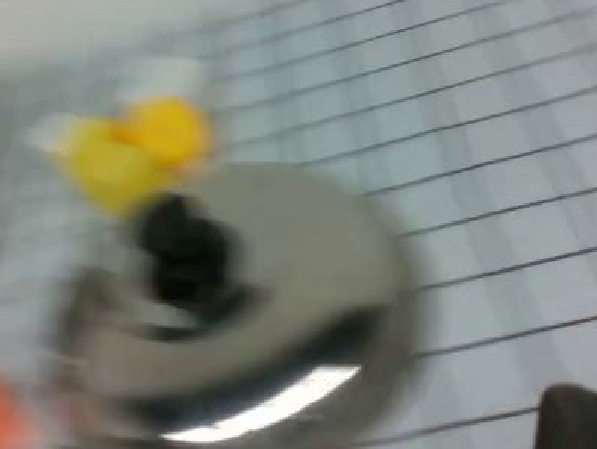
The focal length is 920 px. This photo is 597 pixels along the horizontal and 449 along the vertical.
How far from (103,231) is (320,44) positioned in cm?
20.7

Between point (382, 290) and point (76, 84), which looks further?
point (76, 84)

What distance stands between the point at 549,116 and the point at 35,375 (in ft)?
1.077

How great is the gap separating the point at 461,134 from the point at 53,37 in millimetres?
390

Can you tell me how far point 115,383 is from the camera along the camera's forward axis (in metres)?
0.451

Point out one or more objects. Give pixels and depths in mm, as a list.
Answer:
- lid (240,339): 435 mm

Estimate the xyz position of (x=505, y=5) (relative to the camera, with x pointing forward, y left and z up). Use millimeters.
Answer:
(629, -138, 147)

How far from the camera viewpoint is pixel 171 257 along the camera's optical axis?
17.14 inches

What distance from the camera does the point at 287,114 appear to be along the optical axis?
612 millimetres

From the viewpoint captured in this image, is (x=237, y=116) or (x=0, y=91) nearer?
(x=237, y=116)

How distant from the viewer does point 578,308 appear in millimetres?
436

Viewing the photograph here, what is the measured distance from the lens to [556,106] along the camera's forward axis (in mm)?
541

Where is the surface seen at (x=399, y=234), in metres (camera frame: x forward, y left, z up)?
(0.501, -0.054, -0.005)

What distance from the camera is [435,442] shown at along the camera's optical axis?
409 mm

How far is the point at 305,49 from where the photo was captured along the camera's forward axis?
2.171 ft

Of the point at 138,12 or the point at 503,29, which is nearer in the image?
the point at 503,29

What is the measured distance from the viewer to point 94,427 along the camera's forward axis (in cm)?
45.3

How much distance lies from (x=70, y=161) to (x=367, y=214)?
0.704ft
